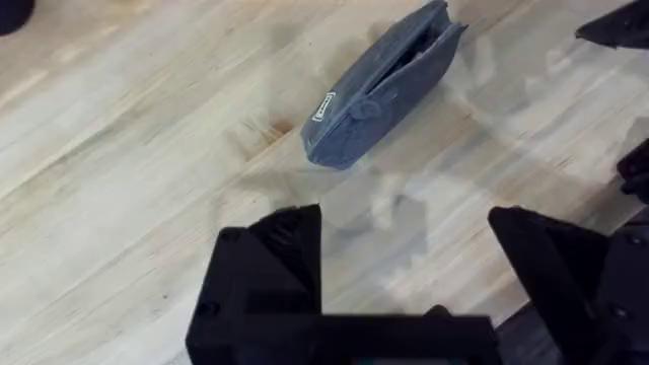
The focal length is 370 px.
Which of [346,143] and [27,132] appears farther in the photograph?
[27,132]

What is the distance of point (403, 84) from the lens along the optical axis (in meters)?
0.400

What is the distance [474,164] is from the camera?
1.579 ft

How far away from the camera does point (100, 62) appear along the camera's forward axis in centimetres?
45.5

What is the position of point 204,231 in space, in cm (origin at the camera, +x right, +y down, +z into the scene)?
(-14.5, 5.6, 45.8)

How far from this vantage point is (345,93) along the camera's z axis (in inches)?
15.43

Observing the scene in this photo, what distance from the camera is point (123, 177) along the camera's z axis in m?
0.454

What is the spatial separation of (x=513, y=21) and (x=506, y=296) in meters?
0.361

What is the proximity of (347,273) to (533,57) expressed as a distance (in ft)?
1.237

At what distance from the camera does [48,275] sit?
0.446 metres

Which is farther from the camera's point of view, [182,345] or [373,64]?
[182,345]

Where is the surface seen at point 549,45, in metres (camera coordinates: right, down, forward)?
(0.304, -0.188, 0.493)

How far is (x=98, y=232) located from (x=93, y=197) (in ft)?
0.144

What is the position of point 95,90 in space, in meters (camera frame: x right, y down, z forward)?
(-0.278, -0.117, 0.454)

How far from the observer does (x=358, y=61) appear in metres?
0.433

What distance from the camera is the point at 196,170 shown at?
459 millimetres

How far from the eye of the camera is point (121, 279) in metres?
0.450

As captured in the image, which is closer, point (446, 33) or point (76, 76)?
point (446, 33)

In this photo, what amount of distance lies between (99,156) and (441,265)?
44.8cm

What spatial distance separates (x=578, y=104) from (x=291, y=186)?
397 mm

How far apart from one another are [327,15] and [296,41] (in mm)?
52
